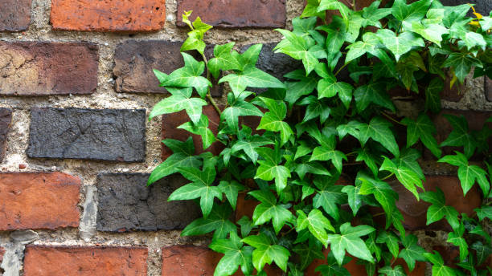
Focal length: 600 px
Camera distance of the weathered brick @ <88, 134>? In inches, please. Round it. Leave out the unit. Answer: 44
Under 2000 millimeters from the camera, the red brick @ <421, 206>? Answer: Yes.
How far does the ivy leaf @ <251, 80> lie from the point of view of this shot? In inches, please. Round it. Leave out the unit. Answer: 42
